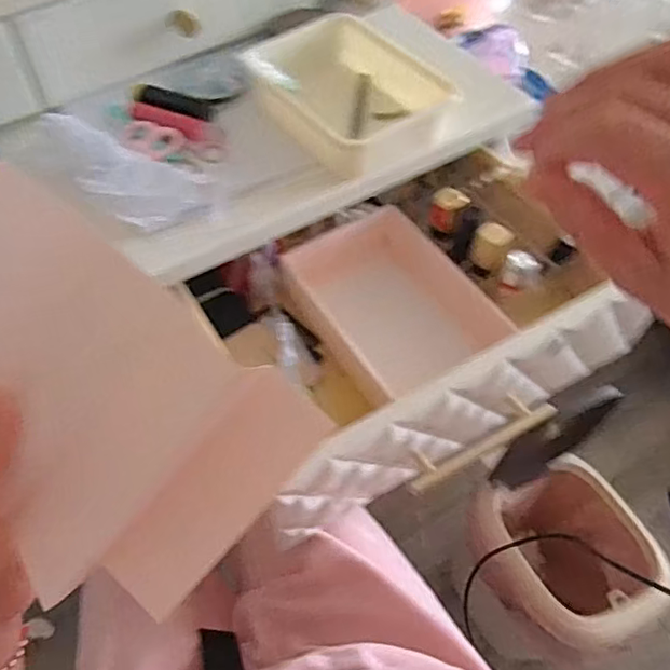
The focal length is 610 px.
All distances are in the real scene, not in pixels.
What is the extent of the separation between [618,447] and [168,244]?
3.077 ft

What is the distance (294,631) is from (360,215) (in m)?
0.39

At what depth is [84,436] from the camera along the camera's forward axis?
0.23 m

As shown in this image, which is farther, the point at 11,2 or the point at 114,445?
the point at 11,2

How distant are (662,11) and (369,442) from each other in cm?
89.5

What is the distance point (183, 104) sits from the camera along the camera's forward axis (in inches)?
22.76

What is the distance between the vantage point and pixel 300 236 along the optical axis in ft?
2.01

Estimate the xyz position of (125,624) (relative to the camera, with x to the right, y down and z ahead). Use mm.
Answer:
(-183, 252, 502)

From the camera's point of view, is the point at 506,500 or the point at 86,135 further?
the point at 506,500

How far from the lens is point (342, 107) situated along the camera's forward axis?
58.2cm

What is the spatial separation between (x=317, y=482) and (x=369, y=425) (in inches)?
2.13

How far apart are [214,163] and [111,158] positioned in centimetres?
9.4

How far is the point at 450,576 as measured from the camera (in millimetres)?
1068

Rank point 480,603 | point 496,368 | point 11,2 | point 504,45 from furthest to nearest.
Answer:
point 480,603 > point 504,45 > point 11,2 > point 496,368

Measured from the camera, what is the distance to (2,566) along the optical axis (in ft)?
0.75

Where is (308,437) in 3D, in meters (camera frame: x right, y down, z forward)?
(-0.013, 0.044, 0.261)

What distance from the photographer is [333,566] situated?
0.50 m

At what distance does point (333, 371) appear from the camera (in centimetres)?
55.2

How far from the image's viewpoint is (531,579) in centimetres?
78.2

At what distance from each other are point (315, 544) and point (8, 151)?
435 mm

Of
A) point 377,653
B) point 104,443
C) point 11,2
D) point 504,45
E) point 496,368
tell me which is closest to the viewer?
point 104,443

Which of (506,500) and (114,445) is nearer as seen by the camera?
(114,445)

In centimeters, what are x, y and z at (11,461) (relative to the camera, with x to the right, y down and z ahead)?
(-12.8, 5.0, 22.8)
